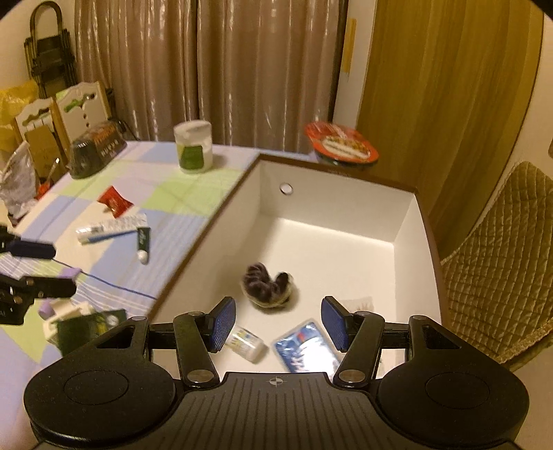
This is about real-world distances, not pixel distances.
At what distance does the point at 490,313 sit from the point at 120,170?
3.217ft

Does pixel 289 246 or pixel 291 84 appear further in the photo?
pixel 291 84

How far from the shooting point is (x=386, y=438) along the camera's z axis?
0.036 meters

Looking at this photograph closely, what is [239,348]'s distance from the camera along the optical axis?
25.7 centimetres

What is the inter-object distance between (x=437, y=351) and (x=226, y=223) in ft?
0.860

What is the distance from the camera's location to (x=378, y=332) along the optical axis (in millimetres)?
78

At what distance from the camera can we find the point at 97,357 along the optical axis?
55mm

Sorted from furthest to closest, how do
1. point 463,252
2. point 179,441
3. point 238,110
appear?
1. point 238,110
2. point 463,252
3. point 179,441

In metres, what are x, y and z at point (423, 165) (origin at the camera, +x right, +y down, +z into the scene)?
(0.405, -0.203, 0.605)

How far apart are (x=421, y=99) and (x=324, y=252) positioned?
0.463 m

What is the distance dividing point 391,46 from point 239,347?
25.41 inches

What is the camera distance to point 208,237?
0.836 feet

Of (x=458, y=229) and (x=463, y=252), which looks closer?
(x=463, y=252)

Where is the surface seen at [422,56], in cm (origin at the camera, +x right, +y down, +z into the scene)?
(33.7, -42.2, 40.9)

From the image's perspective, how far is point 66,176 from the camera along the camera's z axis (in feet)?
1.736

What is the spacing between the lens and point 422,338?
70 mm

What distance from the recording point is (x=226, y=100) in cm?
135.5

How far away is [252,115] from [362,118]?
104.3cm

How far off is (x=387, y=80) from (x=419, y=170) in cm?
26.3

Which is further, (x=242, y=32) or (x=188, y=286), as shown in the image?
(x=242, y=32)

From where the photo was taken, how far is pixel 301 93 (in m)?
1.253

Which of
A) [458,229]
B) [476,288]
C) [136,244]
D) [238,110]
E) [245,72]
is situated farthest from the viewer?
[238,110]

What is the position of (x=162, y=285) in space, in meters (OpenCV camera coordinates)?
(-0.158, 0.063, 0.332)
